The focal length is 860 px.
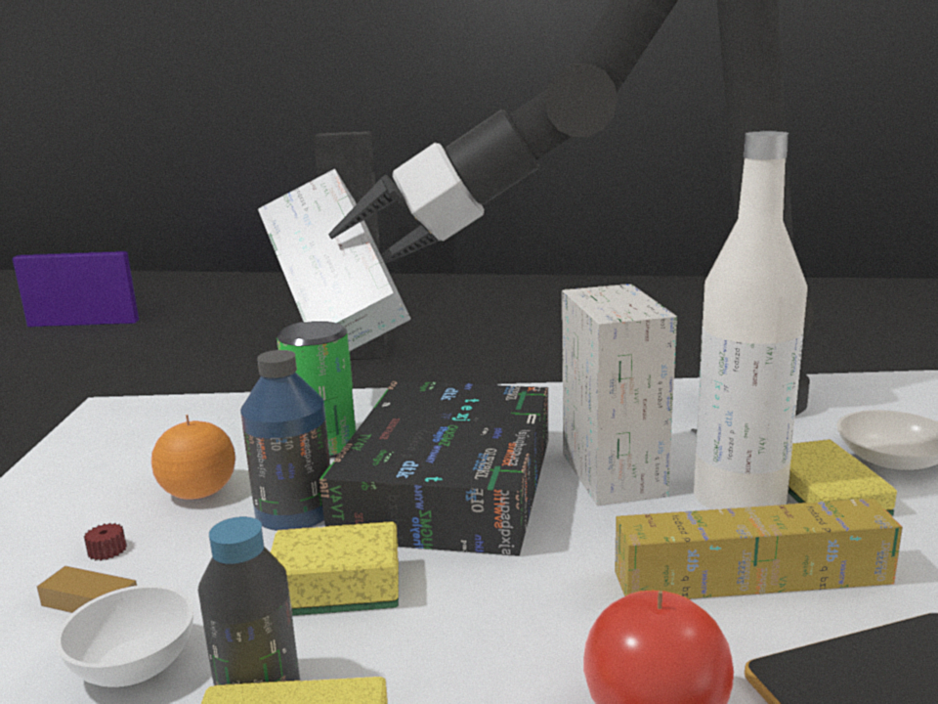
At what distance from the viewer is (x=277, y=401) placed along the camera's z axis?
683 mm

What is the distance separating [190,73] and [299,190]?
135.47 inches

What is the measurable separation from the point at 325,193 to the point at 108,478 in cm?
36.0

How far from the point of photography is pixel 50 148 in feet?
13.938

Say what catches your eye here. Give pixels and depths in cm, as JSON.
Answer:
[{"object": "gear", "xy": [105, 542], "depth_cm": 67.6}, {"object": "sponge", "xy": [340, 567], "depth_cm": 59.4}]

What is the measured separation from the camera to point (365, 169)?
278.8 centimetres

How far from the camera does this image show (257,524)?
50.4 cm

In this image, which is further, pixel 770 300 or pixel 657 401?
pixel 657 401

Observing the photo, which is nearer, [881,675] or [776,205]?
[881,675]

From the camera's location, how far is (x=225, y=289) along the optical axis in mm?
3972

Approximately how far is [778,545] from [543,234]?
11.214ft

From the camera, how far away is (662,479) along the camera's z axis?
733 mm

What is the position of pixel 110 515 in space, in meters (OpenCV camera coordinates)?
(-0.310, 0.141, 0.746)

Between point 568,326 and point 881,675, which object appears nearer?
point 881,675

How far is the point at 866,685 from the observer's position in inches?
19.96

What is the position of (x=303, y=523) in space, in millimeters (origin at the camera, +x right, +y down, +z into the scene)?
(-136, 141, 712)

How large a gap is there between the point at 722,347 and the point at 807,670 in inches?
9.64

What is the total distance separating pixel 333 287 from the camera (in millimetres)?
874
